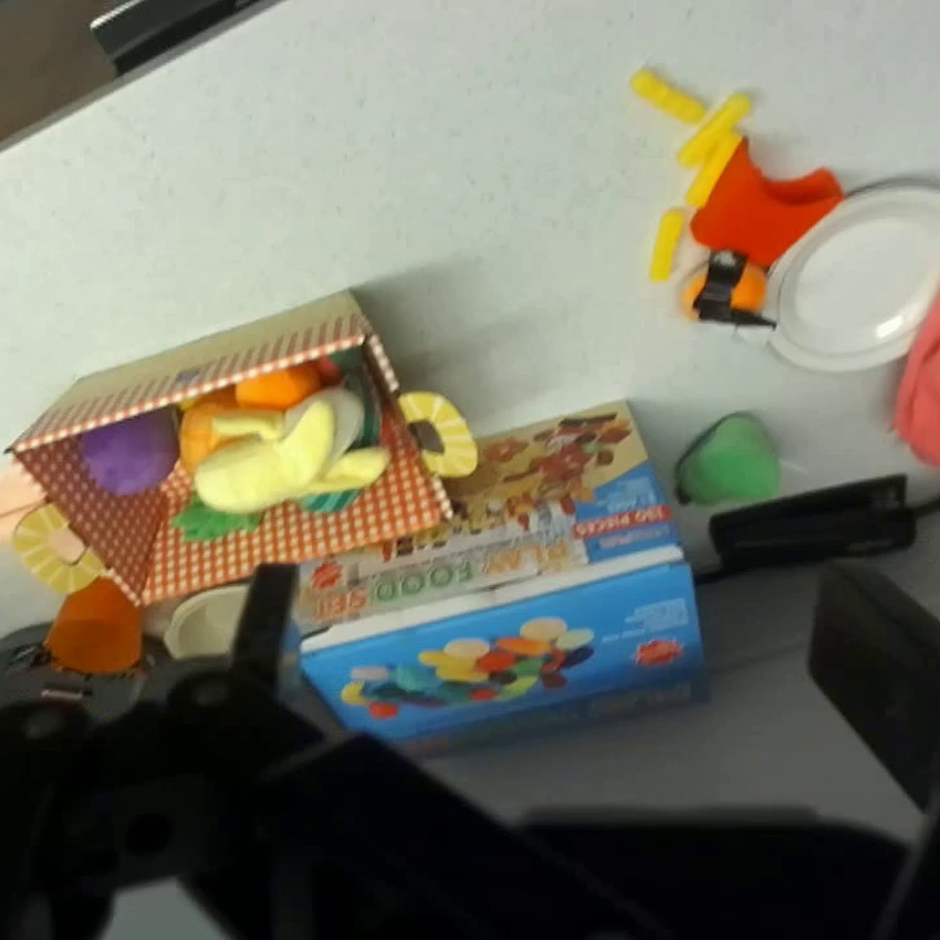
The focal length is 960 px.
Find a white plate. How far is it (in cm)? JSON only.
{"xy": [880, 280], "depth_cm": 69.4}
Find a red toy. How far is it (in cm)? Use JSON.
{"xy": [750, 216], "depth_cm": 64.2}
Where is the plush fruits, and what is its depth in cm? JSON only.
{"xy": [273, 473], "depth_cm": 61.0}
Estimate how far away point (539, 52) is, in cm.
58.4
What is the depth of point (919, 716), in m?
0.129
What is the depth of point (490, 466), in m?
0.748
